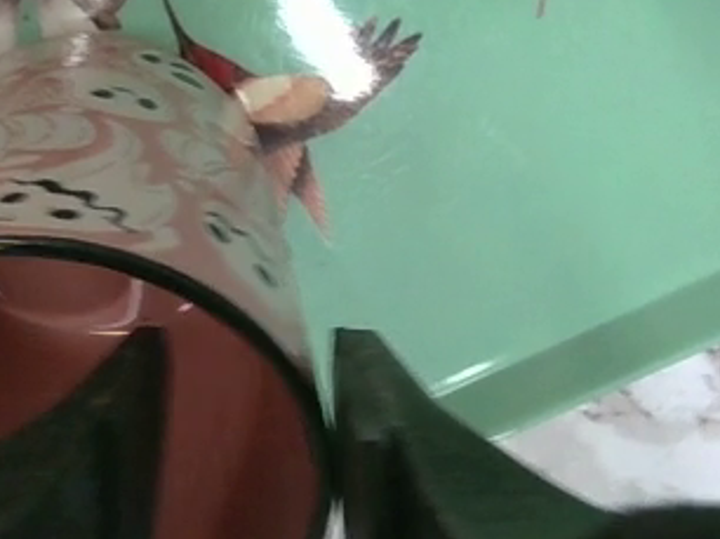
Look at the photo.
| the spot at pixel 375,293 camera range | 0.26 m |
| the spot at pixel 718,304-the spot at pixel 316,27 closer to camera | the spot at pixel 316,27 |
| depth to the spot at pixel 111,375 | 0.12 m |
| farthest of the spot at pixel 52,15 and the spot at pixel 109,210 | the spot at pixel 52,15 |
| measured depth of the spot at pixel 307,429 | 0.13 m |
